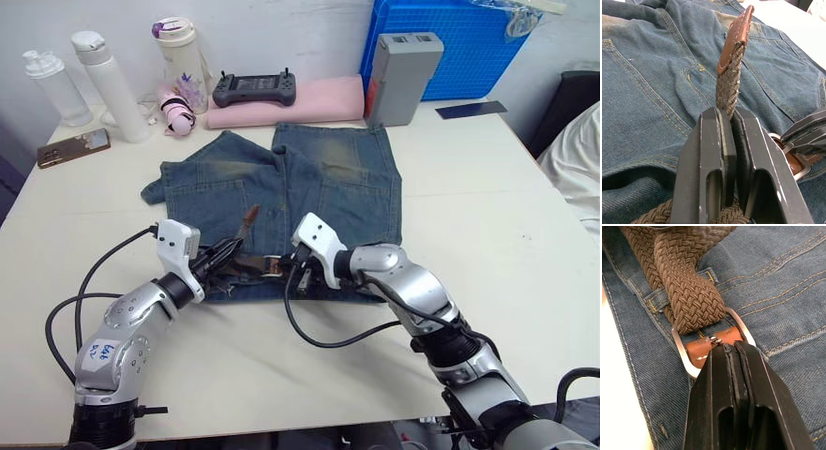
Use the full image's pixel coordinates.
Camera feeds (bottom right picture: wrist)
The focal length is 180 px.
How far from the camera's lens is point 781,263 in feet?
0.533

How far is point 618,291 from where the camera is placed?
15.5 centimetres

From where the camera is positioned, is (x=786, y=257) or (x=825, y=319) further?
(x=786, y=257)

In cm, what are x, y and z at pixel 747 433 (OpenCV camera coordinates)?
(1.1, 3.2, 6.2)

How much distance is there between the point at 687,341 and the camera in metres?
0.120

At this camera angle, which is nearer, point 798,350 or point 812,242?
point 798,350

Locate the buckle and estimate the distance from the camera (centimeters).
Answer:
[710,342], 10.8 centimeters

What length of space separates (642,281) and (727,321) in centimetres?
7.2

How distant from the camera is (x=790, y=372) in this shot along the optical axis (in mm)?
112

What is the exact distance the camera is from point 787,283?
0.149 meters

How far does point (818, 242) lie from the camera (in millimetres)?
176

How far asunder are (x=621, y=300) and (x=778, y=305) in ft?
0.410

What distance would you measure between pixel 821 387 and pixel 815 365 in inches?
0.53

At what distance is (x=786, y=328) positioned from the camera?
0.127m

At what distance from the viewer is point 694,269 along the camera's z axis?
0.129 meters

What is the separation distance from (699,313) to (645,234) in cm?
6.8

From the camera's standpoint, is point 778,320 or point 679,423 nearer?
point 679,423

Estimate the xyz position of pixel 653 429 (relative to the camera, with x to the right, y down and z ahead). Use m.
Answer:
(-0.033, 0.051, 0.103)
